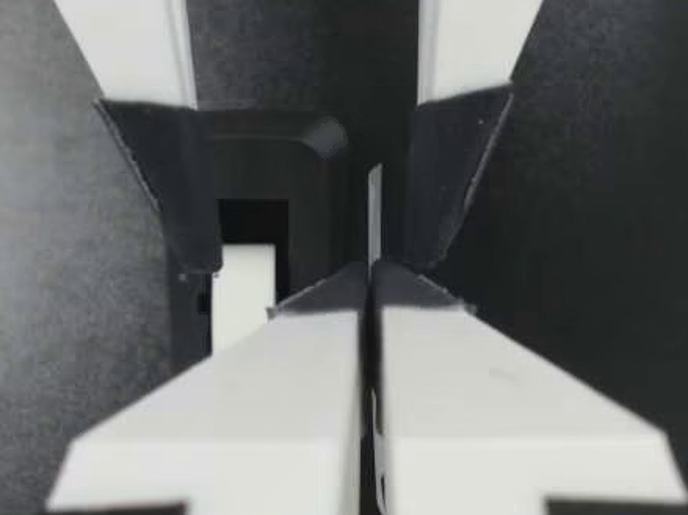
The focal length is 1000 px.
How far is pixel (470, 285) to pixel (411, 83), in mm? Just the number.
77

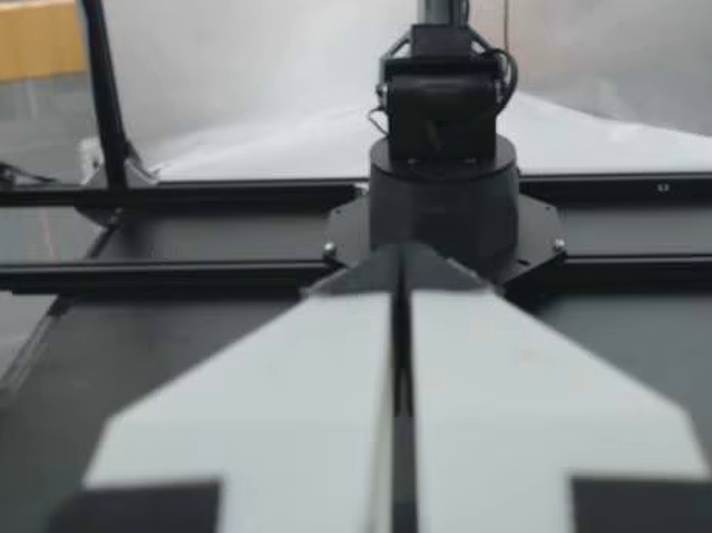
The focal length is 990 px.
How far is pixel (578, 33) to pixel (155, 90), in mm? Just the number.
496

